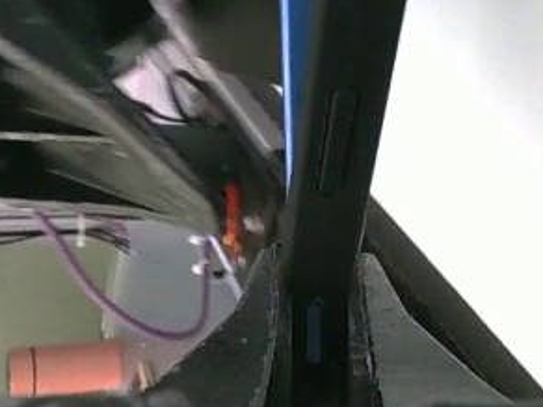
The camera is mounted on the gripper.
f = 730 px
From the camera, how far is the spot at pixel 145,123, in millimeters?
182 mm
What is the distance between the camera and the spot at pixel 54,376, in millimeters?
923 mm
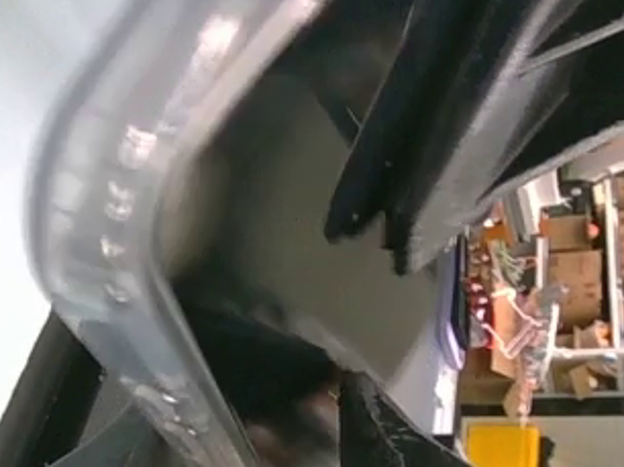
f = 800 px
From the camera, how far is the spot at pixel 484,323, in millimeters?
4191 mm
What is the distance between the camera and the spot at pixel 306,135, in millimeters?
135 mm
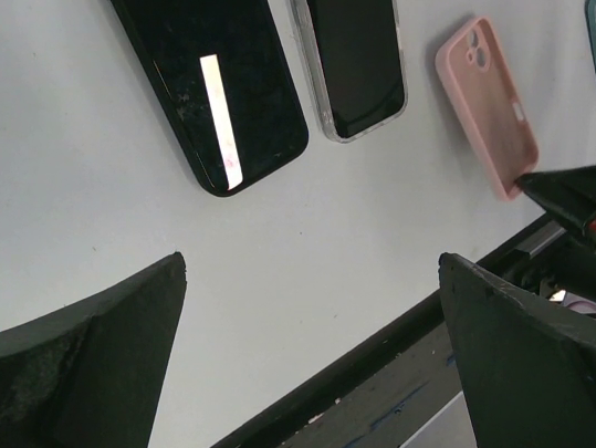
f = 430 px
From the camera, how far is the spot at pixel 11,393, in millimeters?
68 mm
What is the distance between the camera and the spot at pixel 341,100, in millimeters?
282 mm
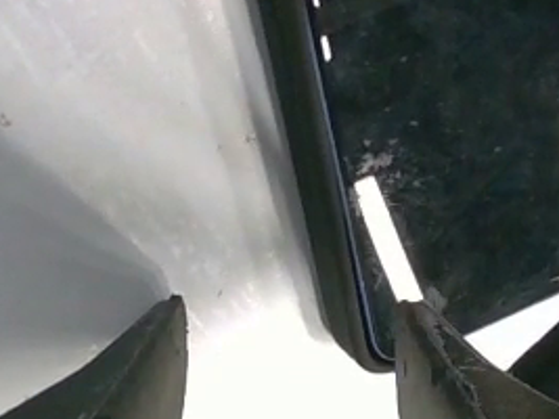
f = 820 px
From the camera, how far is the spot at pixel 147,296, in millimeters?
146 mm
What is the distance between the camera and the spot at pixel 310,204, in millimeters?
155 mm
